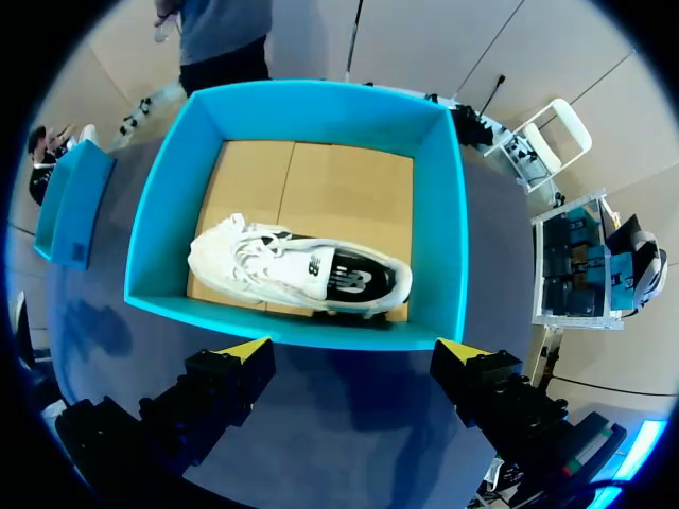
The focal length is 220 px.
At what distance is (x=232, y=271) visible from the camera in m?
0.22

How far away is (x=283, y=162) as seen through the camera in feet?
1.09

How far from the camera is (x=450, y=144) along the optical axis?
0.759 ft

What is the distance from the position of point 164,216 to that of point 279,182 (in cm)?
18.7

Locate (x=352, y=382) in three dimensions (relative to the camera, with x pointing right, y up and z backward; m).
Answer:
(-0.003, -0.185, -0.304)

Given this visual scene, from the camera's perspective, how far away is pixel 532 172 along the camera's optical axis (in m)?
1.46

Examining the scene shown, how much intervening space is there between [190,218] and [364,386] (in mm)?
379

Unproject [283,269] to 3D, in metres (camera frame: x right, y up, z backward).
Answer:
(-0.072, -0.009, -0.219)

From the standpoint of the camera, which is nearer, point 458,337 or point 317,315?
point 458,337

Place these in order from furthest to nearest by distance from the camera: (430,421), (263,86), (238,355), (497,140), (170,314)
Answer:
(497,140) → (430,421) → (263,86) → (170,314) → (238,355)

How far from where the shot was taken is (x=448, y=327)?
0.21 m

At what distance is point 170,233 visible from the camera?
0.759ft

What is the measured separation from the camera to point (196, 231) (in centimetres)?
29.9

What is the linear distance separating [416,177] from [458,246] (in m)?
0.18

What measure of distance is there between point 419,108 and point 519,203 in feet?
1.11

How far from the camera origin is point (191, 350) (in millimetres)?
274

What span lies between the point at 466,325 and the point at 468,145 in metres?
1.57

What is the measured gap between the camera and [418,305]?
296 mm

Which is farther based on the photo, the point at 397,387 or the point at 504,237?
the point at 504,237

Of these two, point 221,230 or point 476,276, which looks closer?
point 221,230

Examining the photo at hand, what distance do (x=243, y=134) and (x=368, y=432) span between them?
0.55 m

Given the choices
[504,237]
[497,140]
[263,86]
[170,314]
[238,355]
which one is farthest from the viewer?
[497,140]

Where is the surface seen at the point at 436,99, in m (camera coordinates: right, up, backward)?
(0.619, 1.218, -1.278)
